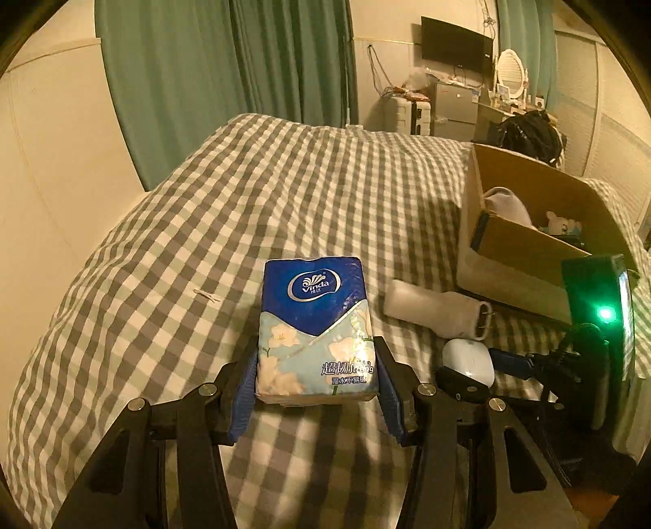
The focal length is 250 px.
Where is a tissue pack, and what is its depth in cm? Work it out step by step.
Location: (315, 346)
Endpoints: (259, 333), (370, 327)
Size in pixels = √((370 - 259)² + (333 - 327)²) = 111 px
Real size ≈ 4.8 cm
Depth = focal length · real size / size in pixels = 250 · 4.8 / 111 = 10.8 cm
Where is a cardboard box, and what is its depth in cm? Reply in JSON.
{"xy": [509, 263], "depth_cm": 16.5}
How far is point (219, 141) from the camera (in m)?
0.239
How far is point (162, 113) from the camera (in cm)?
68.1
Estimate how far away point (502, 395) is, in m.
0.158
